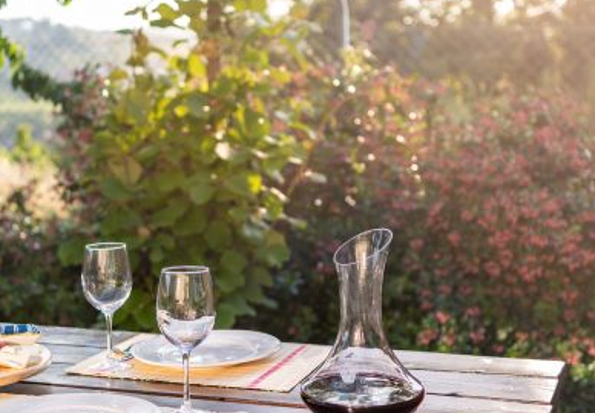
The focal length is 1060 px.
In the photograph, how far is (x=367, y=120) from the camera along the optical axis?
354cm

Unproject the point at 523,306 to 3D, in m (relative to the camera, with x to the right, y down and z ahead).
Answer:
(0.66, 0.29, 3.14)

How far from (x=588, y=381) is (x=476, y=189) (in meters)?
0.63

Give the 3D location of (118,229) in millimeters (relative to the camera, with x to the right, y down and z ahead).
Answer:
(-511, 66, 3014)

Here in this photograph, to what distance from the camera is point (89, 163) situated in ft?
11.3

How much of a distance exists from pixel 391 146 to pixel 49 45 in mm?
2066

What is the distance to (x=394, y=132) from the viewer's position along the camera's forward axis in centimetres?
346

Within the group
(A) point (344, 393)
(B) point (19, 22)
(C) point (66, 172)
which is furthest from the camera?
(B) point (19, 22)

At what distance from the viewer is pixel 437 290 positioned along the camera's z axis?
319cm

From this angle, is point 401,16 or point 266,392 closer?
point 266,392

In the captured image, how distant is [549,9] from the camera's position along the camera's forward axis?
9.61 metres

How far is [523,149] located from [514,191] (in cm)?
22

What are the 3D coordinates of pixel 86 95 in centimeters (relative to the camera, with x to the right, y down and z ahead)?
(-72, -38, 359)

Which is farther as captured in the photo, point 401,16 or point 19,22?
point 401,16

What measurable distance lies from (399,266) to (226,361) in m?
1.70

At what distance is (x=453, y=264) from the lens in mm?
3201

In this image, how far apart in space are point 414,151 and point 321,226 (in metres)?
0.38

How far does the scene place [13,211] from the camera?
3976 mm

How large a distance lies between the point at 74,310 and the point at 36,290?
145mm

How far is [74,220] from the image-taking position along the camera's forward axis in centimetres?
373

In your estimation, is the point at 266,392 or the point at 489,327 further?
the point at 489,327

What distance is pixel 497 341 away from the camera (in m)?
3.33

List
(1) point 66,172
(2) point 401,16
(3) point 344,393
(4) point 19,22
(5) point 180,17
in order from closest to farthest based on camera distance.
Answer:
1. (3) point 344,393
2. (5) point 180,17
3. (1) point 66,172
4. (4) point 19,22
5. (2) point 401,16
